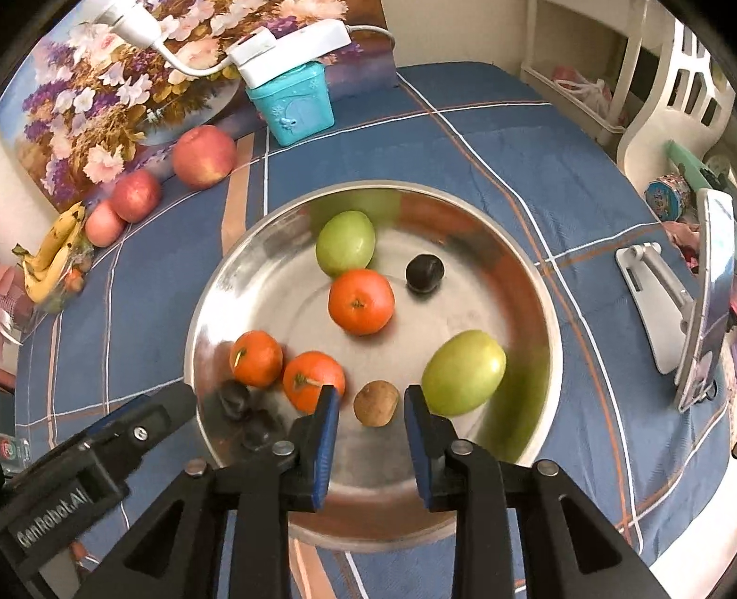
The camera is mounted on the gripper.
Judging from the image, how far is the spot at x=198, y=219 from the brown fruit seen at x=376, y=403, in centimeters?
26.6

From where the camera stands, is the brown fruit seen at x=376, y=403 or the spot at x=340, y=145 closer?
brown fruit seen at x=376, y=403

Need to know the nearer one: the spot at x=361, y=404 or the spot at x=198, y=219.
spot at x=361, y=404

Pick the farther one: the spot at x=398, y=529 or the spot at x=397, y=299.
spot at x=397, y=299

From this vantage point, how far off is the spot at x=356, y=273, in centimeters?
16.8

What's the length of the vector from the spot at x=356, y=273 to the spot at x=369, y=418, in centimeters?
8.4

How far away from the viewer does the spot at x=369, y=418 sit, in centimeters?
12.0

